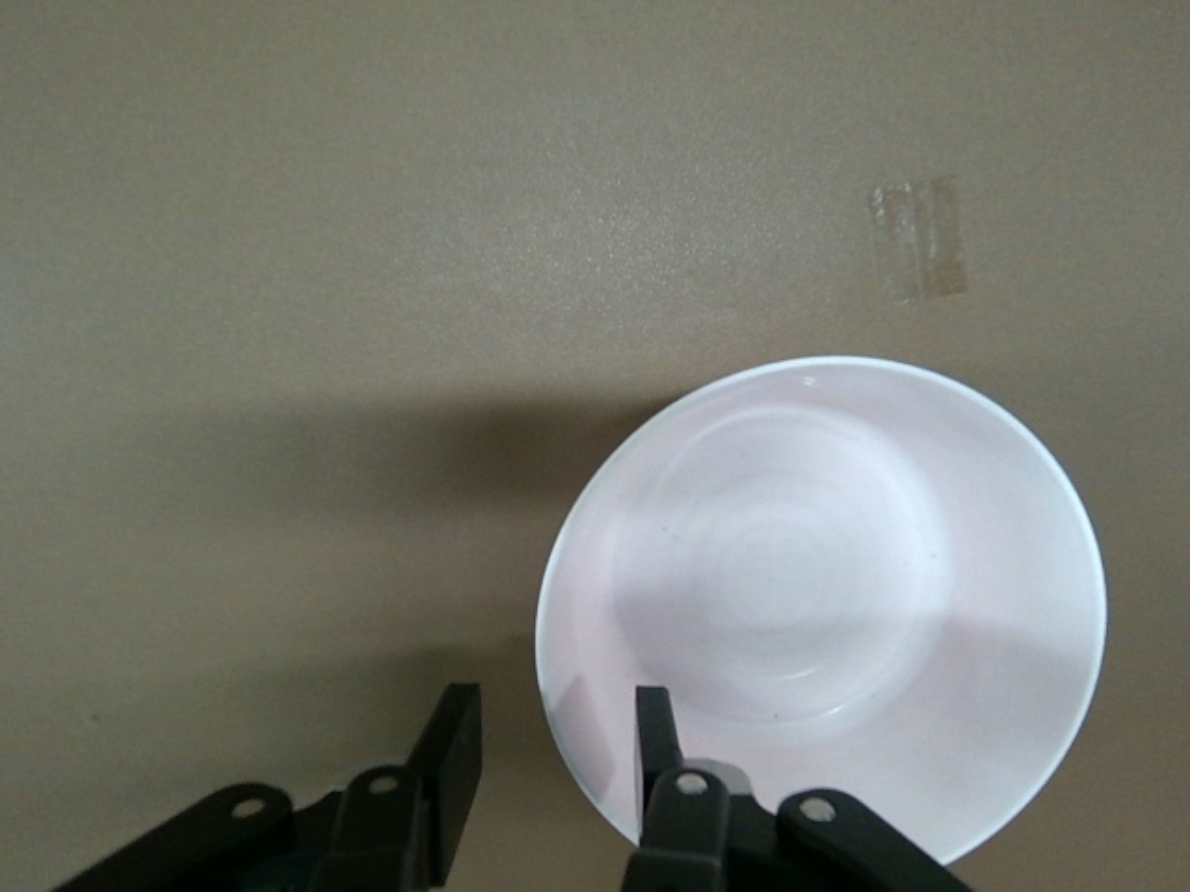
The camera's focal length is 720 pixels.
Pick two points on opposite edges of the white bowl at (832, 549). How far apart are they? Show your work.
Physical span ≈ 12.1 cm
Edge pixels: (543, 584), (1105, 624)
Span in pixels = √((1105 − 543)² + (624 − 584)²) = 563 px
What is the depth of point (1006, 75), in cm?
17.6
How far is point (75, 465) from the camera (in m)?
0.186
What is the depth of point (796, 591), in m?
0.193
